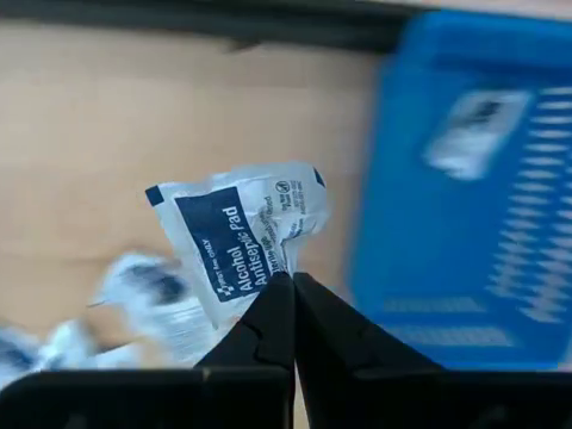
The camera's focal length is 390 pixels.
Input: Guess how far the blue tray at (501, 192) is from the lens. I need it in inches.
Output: approx. 8.9 inches
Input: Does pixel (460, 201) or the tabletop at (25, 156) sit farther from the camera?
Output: pixel (460, 201)
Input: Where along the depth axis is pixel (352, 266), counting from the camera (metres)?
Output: approx. 0.218 metres
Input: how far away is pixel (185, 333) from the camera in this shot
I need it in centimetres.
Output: approx. 21.0 centimetres
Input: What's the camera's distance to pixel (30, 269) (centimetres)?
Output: approx. 19.4 centimetres
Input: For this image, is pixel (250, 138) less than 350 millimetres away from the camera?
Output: yep
